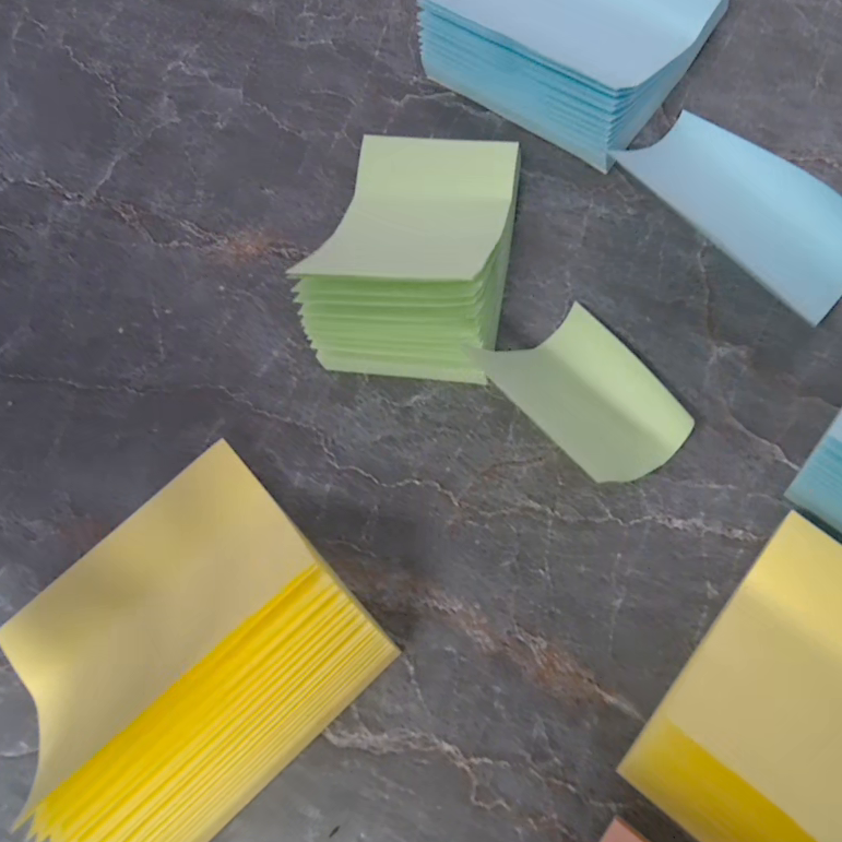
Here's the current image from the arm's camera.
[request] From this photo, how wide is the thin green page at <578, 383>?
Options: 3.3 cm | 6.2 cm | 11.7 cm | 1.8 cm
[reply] 3.3 cm
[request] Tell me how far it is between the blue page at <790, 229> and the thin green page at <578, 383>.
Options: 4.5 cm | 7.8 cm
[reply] 7.8 cm
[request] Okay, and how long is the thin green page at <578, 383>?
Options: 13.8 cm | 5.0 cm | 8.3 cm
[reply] 5.0 cm
